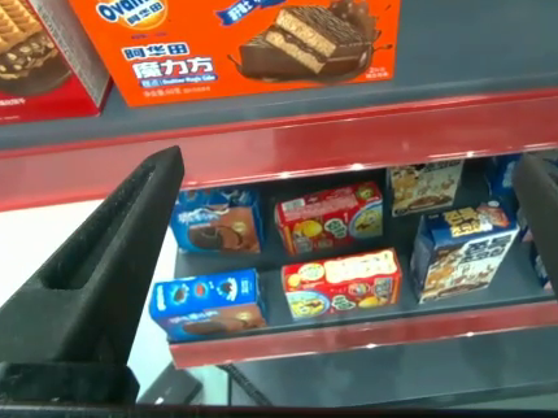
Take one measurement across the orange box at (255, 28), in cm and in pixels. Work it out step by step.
Actual size ≈ 17.2 cm
Endpoints: (86, 28), (397, 28)
Apparent size = 397 - 86 = 311 px
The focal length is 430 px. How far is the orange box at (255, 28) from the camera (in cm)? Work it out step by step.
Distance = focal length * actual size / apparent size = 430 * 17.2 / 311 = 23.8 cm
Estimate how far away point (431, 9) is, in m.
0.32
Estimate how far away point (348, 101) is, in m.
0.27
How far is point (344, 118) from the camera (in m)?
0.27
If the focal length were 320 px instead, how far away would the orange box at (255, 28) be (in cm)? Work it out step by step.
Distance = focal length * actual size / apparent size = 320 * 17.2 / 311 = 17.7 cm
